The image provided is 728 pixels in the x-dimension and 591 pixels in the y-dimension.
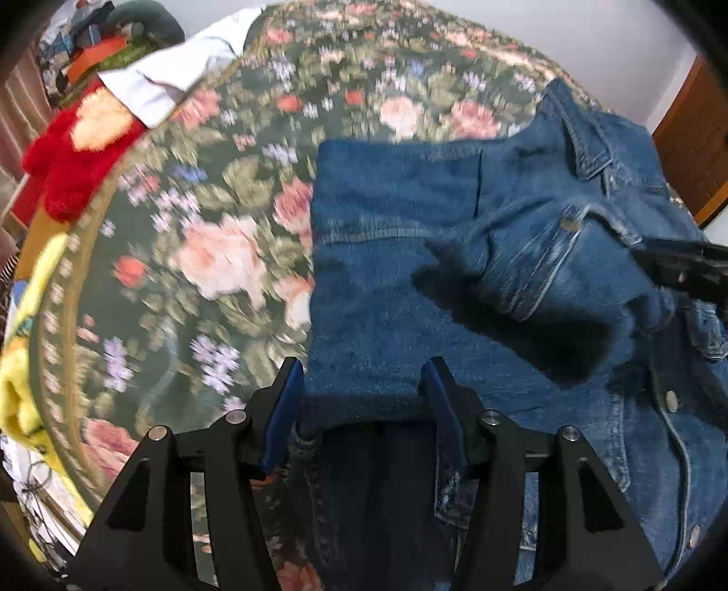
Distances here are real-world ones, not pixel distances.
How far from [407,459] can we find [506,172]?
0.652 ft

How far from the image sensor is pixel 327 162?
7.15 inches

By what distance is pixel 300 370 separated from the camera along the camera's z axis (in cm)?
11.1

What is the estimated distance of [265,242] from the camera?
162 millimetres

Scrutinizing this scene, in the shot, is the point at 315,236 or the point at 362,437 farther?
the point at 315,236

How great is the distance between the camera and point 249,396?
0.126 meters

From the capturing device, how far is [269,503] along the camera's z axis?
113mm

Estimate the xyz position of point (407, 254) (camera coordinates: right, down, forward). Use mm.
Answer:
(24, -21, 153)

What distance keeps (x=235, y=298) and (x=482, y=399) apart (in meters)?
0.137

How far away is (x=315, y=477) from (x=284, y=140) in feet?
0.776

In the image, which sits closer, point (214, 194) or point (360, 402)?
point (360, 402)

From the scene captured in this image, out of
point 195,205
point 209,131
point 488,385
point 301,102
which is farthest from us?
point 301,102

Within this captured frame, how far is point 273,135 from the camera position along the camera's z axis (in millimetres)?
196

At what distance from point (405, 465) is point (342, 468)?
0.030m

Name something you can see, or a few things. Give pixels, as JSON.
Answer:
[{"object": "white cloth", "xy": [159, 87]}, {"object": "red plush toy", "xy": [64, 177]}]

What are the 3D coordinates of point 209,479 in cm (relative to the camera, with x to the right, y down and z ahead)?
(-3.8, 4.6, 4.9)

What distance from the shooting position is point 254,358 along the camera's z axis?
13.5 cm

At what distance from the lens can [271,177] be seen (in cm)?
18.1
